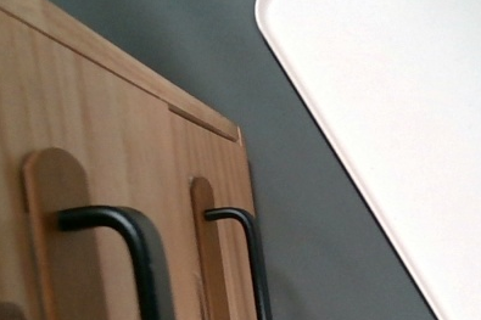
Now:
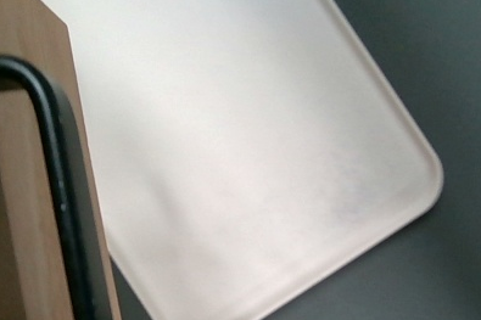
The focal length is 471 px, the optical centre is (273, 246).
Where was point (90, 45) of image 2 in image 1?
[387, 49]
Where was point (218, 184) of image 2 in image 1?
out of view
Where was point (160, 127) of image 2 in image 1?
[459, 133]
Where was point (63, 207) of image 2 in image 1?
moved
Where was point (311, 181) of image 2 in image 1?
out of view
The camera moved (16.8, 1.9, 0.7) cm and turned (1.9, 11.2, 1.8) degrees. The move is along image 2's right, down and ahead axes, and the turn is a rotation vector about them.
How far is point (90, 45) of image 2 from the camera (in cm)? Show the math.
Match in image 1: (387, 49)
Lens distortion: small
Without the rotation = (387, 49) rotated by (-1.9, -11.2, -1.8) degrees = (286, 70)
Parallax in x = 286 - 90 = 196 px
Pixels from centre = 286 - 273 = 13 px
Depth = (focal length · move right - pixels from centre · move ahead) / parallax = (471 · 16.8 - 13 · 0.7) / 196 = (7912.8 - 9.1) / 196 = 7903.7 / 196 = 40.3 cm
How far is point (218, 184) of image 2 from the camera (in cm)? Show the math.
Match in image 1: out of view, so can't triangulate
Depth by eye ≈ 39.6 cm
